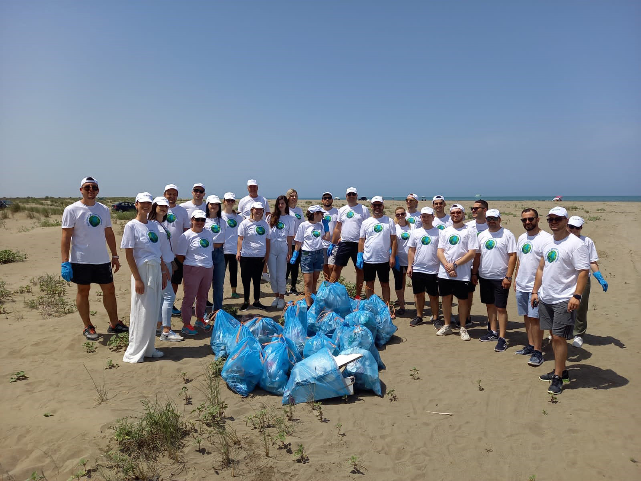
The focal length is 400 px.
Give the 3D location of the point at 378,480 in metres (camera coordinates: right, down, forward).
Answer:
(0.46, 1.88, 3.10)

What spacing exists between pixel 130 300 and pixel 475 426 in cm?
700

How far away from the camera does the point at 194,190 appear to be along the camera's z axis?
720 centimetres

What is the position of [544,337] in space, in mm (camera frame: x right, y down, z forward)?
(3593, 1560, 6359)

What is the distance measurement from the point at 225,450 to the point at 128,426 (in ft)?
3.06

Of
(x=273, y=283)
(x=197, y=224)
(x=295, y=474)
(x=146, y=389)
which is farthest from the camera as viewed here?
(x=273, y=283)

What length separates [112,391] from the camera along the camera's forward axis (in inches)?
168

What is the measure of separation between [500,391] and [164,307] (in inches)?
179

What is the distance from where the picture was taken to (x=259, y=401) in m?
4.18

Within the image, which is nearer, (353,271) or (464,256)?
(464,256)

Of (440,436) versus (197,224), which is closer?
(440,436)

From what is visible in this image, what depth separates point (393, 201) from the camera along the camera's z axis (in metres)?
65.9

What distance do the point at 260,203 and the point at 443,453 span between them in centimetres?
484

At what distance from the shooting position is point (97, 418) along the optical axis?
364 cm

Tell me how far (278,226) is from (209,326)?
2.20 metres

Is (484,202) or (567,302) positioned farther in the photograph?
(484,202)

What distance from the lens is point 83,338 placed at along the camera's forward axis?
19.1 ft

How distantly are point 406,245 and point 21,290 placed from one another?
8052 millimetres

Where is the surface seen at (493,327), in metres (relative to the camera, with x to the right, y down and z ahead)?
(2.71, 1.36, 6.20)

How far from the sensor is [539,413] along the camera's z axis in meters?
4.09

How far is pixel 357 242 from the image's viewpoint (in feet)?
25.0

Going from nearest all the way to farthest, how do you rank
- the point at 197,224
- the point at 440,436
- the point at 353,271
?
1. the point at 440,436
2. the point at 197,224
3. the point at 353,271

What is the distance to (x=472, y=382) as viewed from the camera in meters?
4.76
